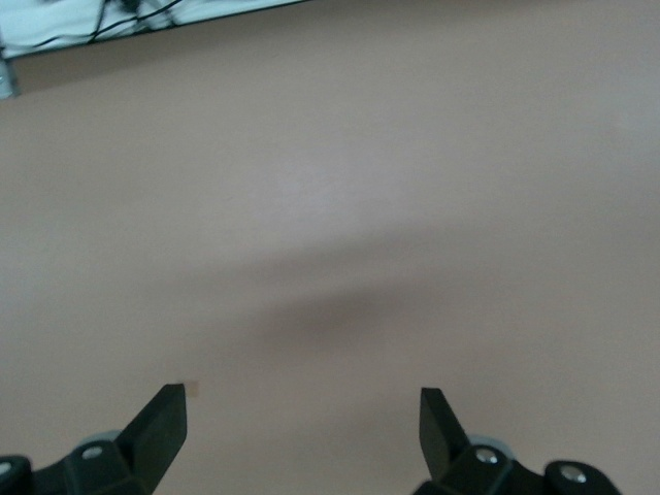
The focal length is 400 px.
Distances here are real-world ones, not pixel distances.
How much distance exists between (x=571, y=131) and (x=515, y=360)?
12.44 inches

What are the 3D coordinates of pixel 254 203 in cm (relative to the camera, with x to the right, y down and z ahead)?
(-10.2, -5.9, 52.0)

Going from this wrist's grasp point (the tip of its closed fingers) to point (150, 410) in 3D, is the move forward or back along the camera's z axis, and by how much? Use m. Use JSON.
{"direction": "back", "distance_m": 0.037}

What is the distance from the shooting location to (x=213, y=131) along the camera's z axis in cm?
51.0

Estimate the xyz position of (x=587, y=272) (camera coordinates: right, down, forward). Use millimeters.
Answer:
(346, 32, 538)

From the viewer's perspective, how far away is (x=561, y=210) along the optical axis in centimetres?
53.0

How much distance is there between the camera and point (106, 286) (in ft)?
1.719

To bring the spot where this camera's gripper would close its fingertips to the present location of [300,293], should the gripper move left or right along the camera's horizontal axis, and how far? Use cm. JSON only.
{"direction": "left", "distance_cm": 3.2}

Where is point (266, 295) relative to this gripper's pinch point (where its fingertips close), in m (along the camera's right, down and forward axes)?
(-0.077, 0.002, 0.367)

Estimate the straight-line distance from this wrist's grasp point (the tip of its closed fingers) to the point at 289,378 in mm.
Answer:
398

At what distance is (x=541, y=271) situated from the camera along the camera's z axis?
0.537 m

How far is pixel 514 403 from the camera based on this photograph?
0.551 metres

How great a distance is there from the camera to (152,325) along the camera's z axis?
1.741 ft

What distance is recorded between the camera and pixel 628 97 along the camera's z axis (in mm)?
519

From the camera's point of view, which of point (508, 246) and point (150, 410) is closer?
point (150, 410)

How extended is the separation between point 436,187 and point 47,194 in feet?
1.655

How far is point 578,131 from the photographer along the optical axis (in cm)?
52.2

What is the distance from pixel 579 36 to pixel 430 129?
226 millimetres

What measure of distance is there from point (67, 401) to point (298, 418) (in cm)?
31.3

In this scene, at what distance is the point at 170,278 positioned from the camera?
52.6 centimetres

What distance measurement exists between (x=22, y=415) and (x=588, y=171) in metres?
0.827

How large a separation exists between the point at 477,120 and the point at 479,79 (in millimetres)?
51

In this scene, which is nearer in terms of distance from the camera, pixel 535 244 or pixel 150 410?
pixel 150 410

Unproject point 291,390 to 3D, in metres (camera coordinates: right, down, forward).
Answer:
(-0.056, 0.193, 0.543)

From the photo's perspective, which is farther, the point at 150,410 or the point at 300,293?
the point at 300,293
